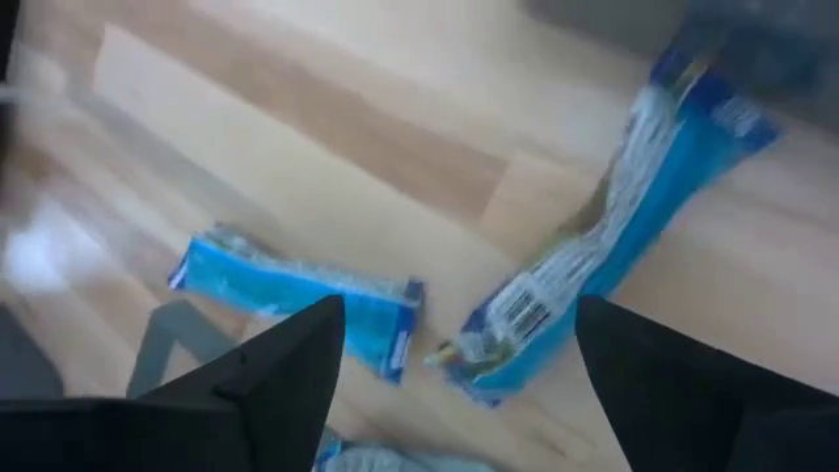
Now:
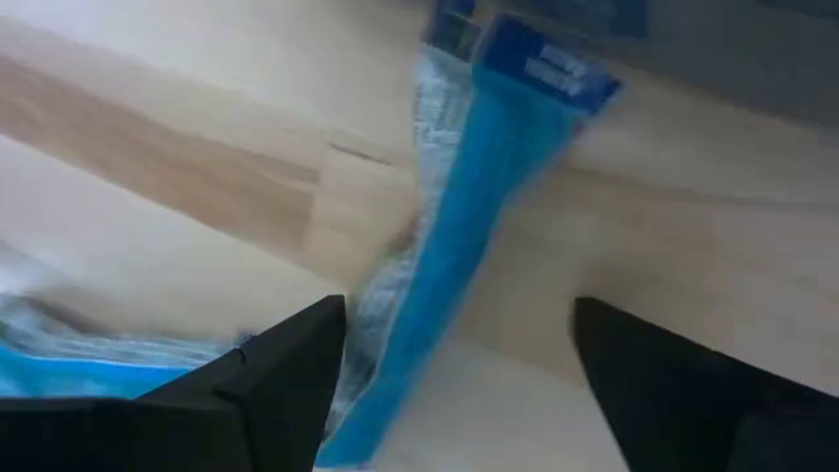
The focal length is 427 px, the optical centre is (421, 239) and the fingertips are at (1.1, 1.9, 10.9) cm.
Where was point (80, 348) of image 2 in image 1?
[282, 267]
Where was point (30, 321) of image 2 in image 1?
[242, 243]
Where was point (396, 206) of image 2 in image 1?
[565, 200]
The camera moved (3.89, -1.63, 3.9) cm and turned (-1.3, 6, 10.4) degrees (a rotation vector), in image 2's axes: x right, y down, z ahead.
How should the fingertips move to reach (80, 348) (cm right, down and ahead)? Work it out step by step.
Match in image 1: (282, 267)
Lens distortion: small
Without the rotation = (282, 267) rotated by (1.3, -6, -10.4) degrees = (238, 288)
Disparity in x = 238 - 80 = 158 px
Pixels from centre = 238 - 421 = -183 px
Depth = (focal length · move right - pixels from centre · move ahead) / disparity = (427 · 3.89 - (-183) · 3.9) / 158 = (1661.03 - (-713.7)) / 158 = 2374.73 / 158 = 15.0 cm
Right of the camera = (x - centre x) · depth / focal length = (80 - 421) · 15.0 / 427 = -12.0 cm
Down from the camera = (y - centre y) · depth / focal length = (348 - 239) · 15.0 / 427 = 3.8 cm
Offset = (right, down, depth) - fingertips = (-12.0, 3.8, 15.0) - (1.1, 1.9, 10.9) = (-13.1, 1.9, 4.1) cm
Between the fingers? no
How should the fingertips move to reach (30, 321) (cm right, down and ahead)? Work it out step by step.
Match in image 1: (242, 243)
Lens distortion: small
Without the rotation = (242, 243) rotated by (1.3, -6, -10.4) degrees = (190, 271)
Disparity in x = 190 - 30 = 160 px
Pixels from centre = 190 - 421 = -231 px
Depth = (focal length · move right - pixels from centre · move ahead) / disparity = (427 · 3.89 - (-231) · 3.9) / 160 = (1661.03 - (-900.9)) / 160 = 2561.93 / 160 = 16.0 cm
Right of the camera ≈ -14.8 cm
Down from the camera ≈ 3.1 cm
Offset = (right, down, depth) - fingertips = (-14.8, 3.1, 16.0) - (1.1, 1.9, 10.9) = (-15.9, 1.2, 5.1) cm
Between the fingers? no
